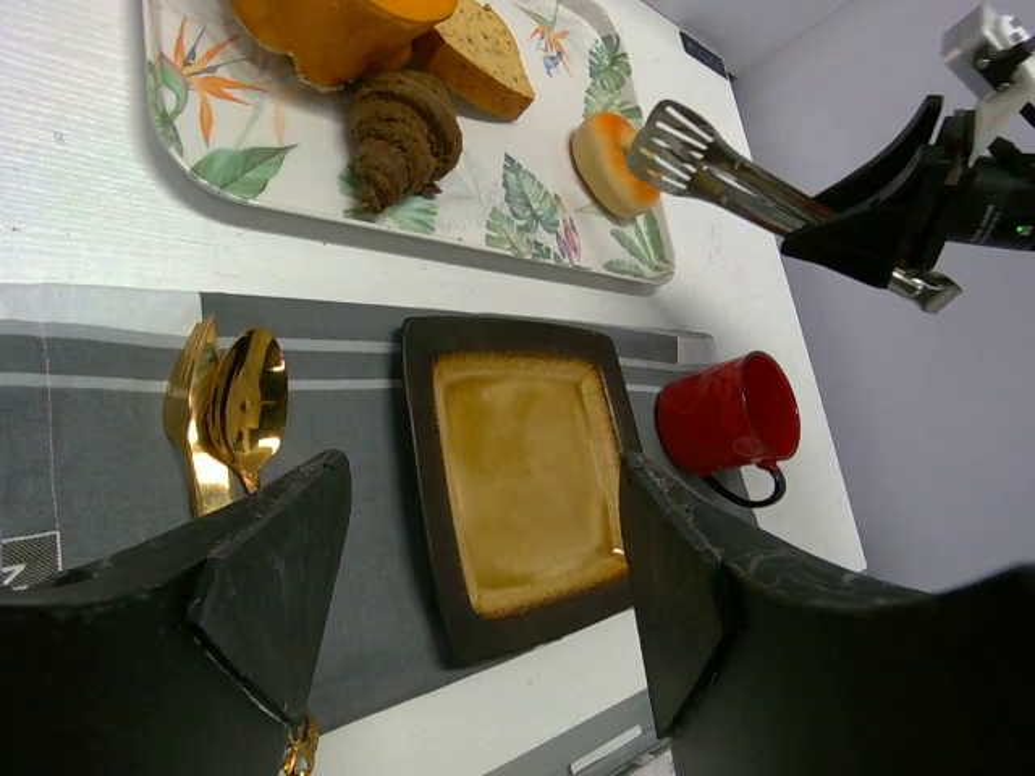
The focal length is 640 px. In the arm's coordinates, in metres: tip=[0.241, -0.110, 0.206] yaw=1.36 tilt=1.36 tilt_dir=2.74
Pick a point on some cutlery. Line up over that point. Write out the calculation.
Cutlery: pixel (246, 416)
Where the gripper would land: (209, 554)
Offset right in the picture ≈ -0.002 m
Offset up in the picture ≈ 0.060 m
Picture right, in the arm's axes = (cos(yaw), sin(yaw)) = (cos(1.36), sin(1.36)) = (0.209, 0.978)
Picture up, in the arm's axes = (-sin(yaw), cos(yaw)) = (-0.978, 0.209)
Move = offset right · picture right + offset up · picture up = -0.002 · (0.209, 0.978) + 0.060 · (-0.978, 0.209) = (-0.059, 0.011) m
Target = tip + move = (0.241, -0.110) + (-0.059, 0.011) = (0.182, -0.099) m
Length of the move = √((-0.059)² + 0.011²) = 0.060 m
Lined up before moving (within 0.02 m)? 0.060 ≥ 0.02, so no
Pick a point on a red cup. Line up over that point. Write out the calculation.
Red cup: pixel (728, 416)
Where the gripper would land: (209, 554)
Offset right in the picture ≈ 0.335 m
Offset up in the picture ≈ 0.131 m
Picture right, in the arm's axes = (cos(yaw), sin(yaw)) = (cos(1.36), sin(1.36)) = (0.209, 0.978)
Picture up, in the arm's axes = (-sin(yaw), cos(yaw)) = (-0.978, 0.209)
Move = offset right · picture right + offset up · picture up = 0.335 · (0.209, 0.978) + 0.131 · (-0.978, 0.209) = (-0.058, 0.355) m
Target = tip + move = (0.241, -0.110) + (-0.058, 0.355) = (0.183, 0.245) m
Length of the move = √((-0.058)² + 0.355²) = 0.360 m
Lined up before moving (within 0.02 m)? 0.360 ≥ 0.02, so no
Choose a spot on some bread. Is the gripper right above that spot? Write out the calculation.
Bread: pixel (473, 52)
Where the gripper would land: (209, 554)
Offset right in the picture ≈ 0.094 m
Offset up in the picture ≈ 0.343 m
Picture right, in the arm's axes = (cos(yaw), sin(yaw)) = (cos(1.36), sin(1.36)) = (0.209, 0.978)
Picture up, in the arm's axes = (-sin(yaw), cos(yaw)) = (-0.978, 0.209)
Move = offset right · picture right + offset up · picture up = 0.094 · (0.209, 0.978) + 0.343 · (-0.978, 0.209) = (-0.316, 0.164) m
Target = tip + move = (0.241, -0.110) + (-0.316, 0.164) = (-0.075, 0.054) m
Length of the move = √((-0.316)² + 0.164²) = 0.356 m
Lined up (within 0.02 m)? 0.356 ≥ 0.02, so no
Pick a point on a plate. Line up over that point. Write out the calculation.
Plate: pixel (523, 424)
Where the gripper would land: (209, 554)
Offset right in the picture ≈ 0.180 m
Offset up in the picture ≈ 0.104 m
Picture right, in the arm's axes = (cos(yaw), sin(yaw)) = (cos(1.36), sin(1.36)) = (0.209, 0.978)
Picture up, in the arm's axes = (-sin(yaw), cos(yaw)) = (-0.978, 0.209)
Move = offset right · picture right + offset up · picture up = 0.180 · (0.209, 0.978) + 0.104 · (-0.978, 0.209) = (-0.064, 0.198) m
Target = tip + move = (0.241, -0.110) + (-0.064, 0.198) = (0.177, 0.088) m
Length of the move = √((-0.064)² + 0.198²) = 0.208 m
Lined up before moving (within 0.02 m)? 0.208 ≥ 0.02, so no
